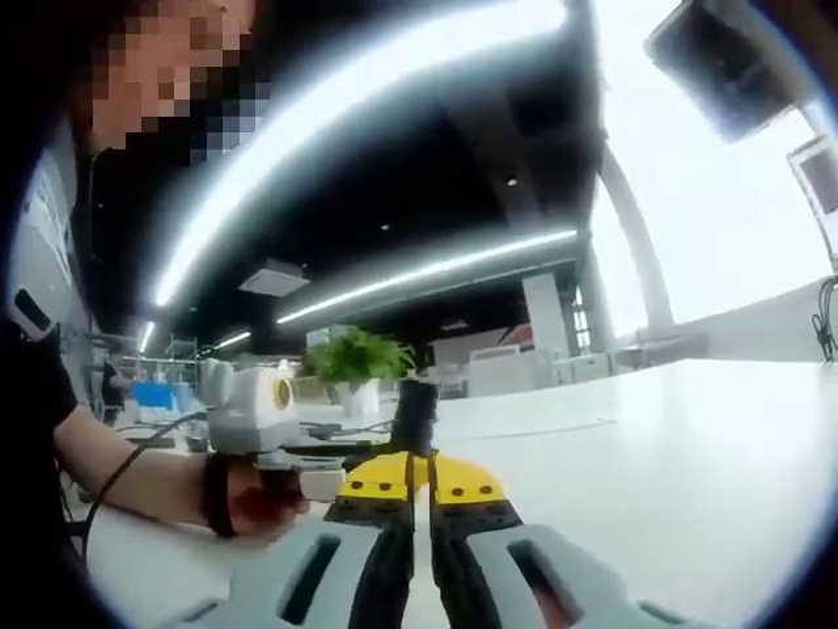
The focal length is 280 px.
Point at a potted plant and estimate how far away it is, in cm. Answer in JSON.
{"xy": [350, 363], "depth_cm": 91.2}
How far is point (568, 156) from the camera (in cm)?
223.1
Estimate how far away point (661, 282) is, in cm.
162.6
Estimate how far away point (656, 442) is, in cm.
22.1
